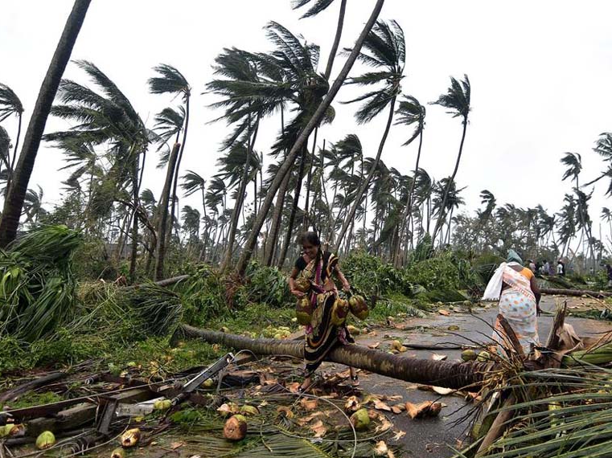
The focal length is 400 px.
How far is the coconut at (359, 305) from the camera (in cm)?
338.3
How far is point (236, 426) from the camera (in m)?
2.598
